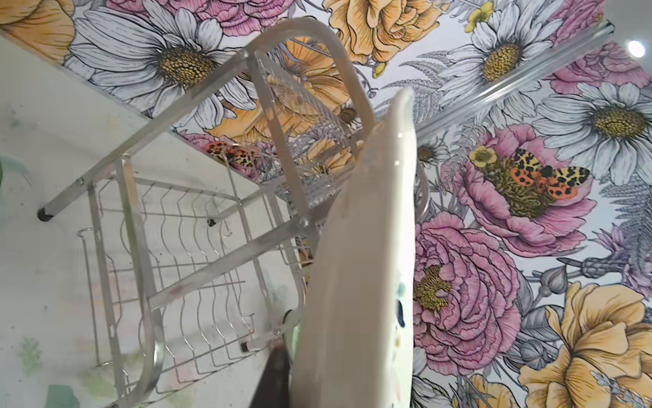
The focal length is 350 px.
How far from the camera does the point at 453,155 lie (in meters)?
0.97

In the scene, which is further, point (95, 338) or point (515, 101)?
point (515, 101)

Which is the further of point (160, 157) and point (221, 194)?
point (221, 194)

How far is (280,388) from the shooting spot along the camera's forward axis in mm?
81

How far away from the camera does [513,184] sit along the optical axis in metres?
0.89

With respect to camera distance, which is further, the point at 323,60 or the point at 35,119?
the point at 323,60

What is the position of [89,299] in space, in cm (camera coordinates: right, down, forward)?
(-29.5, 10.9, 44.6)

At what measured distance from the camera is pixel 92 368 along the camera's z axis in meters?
0.42

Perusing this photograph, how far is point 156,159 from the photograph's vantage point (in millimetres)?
649

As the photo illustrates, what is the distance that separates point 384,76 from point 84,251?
0.66m

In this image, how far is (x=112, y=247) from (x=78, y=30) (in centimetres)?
32.0

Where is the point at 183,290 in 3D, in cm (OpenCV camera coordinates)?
(-12.8, 7.1, 32.4)

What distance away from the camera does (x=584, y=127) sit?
845 mm

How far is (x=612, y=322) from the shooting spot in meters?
0.74

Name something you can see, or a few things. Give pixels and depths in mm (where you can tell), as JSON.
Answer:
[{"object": "held plate", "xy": [363, 288]}, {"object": "steel dish rack", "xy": [204, 217], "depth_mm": 708}]

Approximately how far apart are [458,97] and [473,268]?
419mm

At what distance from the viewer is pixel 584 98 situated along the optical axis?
860mm

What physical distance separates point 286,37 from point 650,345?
33.28 inches
